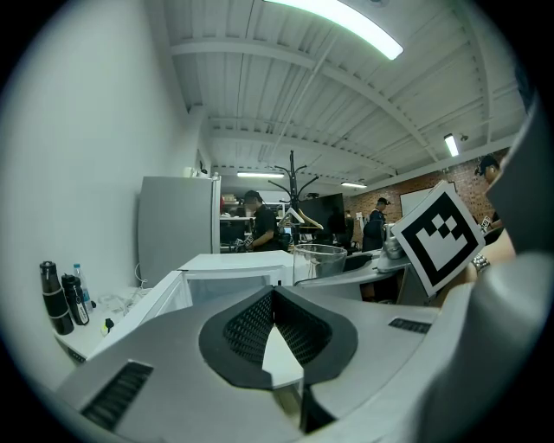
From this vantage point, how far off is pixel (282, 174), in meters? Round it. 3.30 m
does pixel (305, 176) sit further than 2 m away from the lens yes
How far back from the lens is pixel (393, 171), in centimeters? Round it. 351 cm
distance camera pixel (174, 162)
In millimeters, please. 1203 mm
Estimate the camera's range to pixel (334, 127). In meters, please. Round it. 2.06 m
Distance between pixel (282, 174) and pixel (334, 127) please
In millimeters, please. 1655 mm
